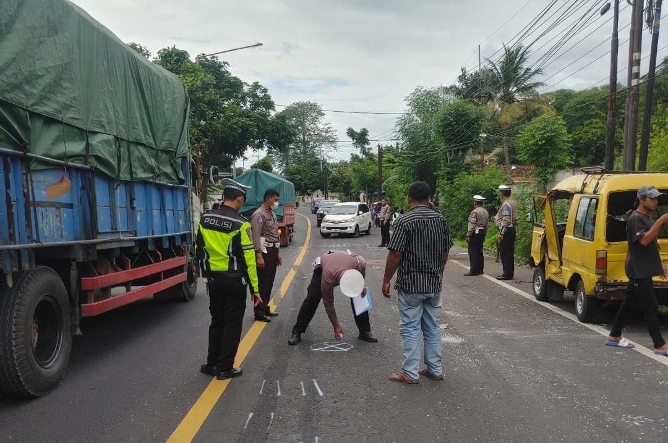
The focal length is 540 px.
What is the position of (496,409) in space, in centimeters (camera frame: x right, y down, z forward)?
(126, 146, 420)

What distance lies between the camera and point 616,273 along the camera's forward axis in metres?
6.73

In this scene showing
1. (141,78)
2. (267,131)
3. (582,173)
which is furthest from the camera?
(267,131)

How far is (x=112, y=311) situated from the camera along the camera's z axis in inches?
313

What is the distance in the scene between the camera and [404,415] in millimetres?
4094

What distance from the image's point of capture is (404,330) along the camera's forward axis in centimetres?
485

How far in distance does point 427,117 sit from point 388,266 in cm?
2922

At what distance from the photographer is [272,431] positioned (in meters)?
3.79

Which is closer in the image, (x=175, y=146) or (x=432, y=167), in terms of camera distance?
(x=175, y=146)

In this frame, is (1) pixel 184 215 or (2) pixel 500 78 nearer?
(1) pixel 184 215

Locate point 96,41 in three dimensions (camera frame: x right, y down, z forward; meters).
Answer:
(-2.45, -1.86, 5.58)

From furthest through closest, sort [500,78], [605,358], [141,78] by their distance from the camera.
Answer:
[500,78]
[141,78]
[605,358]

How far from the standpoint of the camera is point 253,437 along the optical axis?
370cm

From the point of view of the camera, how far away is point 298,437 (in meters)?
3.71

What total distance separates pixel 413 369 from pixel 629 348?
2727 mm

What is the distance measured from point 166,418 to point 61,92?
304 cm

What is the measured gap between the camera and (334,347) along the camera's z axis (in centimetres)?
598

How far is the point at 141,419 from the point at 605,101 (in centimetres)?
4134

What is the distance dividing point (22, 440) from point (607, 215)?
6.77 meters

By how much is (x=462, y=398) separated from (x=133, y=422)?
257 cm

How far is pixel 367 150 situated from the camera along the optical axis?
67188mm

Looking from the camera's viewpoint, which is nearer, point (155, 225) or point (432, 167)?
point (155, 225)

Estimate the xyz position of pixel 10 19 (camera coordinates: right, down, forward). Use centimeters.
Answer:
(-251, -157, 421)
